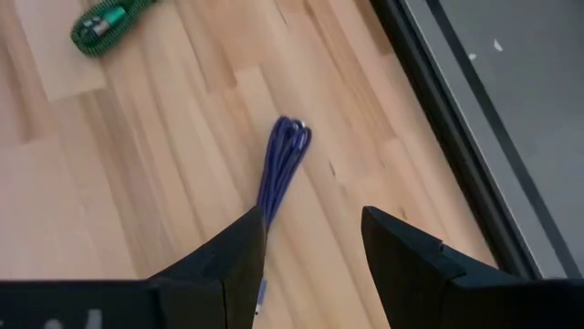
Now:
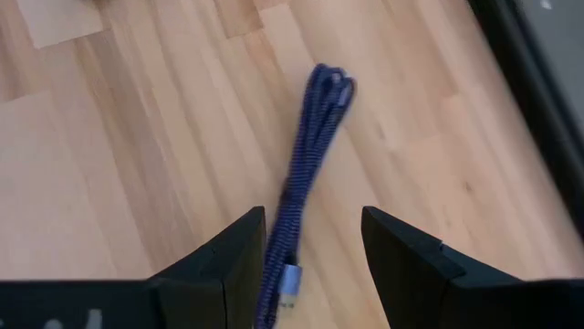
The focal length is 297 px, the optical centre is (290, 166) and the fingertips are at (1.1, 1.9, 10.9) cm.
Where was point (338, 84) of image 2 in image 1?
[297, 132]
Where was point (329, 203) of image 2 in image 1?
[289, 228]
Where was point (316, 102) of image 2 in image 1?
[279, 146]
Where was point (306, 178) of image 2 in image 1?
[270, 208]
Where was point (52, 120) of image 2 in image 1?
[58, 159]
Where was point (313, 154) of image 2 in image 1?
[277, 188]
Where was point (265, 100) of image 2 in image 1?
[237, 143]
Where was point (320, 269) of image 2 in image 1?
[282, 283]
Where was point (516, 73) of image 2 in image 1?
[439, 123]
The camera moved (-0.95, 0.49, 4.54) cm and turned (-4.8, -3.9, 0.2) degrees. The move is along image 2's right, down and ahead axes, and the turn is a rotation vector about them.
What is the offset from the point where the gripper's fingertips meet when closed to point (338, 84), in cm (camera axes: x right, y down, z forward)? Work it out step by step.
Match in image 1: (297, 132)
Lens distortion: small
Corrected for the turn = (297, 132) rotated by (4.8, 3.9, -0.2) degrees = (317, 106)
Shift in y = 106 − 84 = 22 px
Pixels from centre = 106 − 166 = -60 px
Depth = (focal length × move down − pixels from centre × move ahead) ÷ shift = (297 × 0.49 − (-60) × 4.54) ÷ 22 = (145.53 − (-272.4)) ÷ 22 = 417.93 ÷ 22 = 19.0 cm
Right of the camera = (x − centre x) × depth ÷ focal length = (338 − 290) × 19.0 ÷ 297 = 3.1 cm
Down from the camera = (y − centre y) × depth ÷ focal length = (84 − 166) × 19.0 ÷ 297 = -5.2 cm
From the fingertips = (right, down, depth) − fingertips = (3.1, -5.2, 19.0) − (1.1, 1.9, 10.9) = (2.0, -7.1, 8.1) cm
Between the fingers? no
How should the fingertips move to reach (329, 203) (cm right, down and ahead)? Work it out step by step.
Match in image 1: (289, 228)
Lens distortion: small
Corrected for the turn = (289, 228) rotated by (4.8, 3.9, -0.2) degrees = (309, 202)
Shift in x = 309 − 329 = -20 px
Pixels from centre = 309 − 290 = 19 px
Depth = (focal length × move right − pixels from centre × move ahead) ÷ shift = (297 × (-0.95) − 19 × 4.54) ÷ (-20) = (-282.15 − 86.26) ÷ (-20) = -368.41 ÷ (-20) = 18.4 cm
Right of the camera = (x − centre x) × depth ÷ focal length = (329 − 290) × 18.4 ÷ 297 = 2.4 cm
Down from the camera = (y − centre y) × depth ÷ focal length = (203 − 166) × 18.4 ÷ 297 = 2.3 cm
From the fingertips = (right, down, depth) − fingertips = (2.4, 2.3, 18.4) − (1.1, 1.9, 10.9) = (1.3, 0.4, 7.5) cm
Between the fingers? no
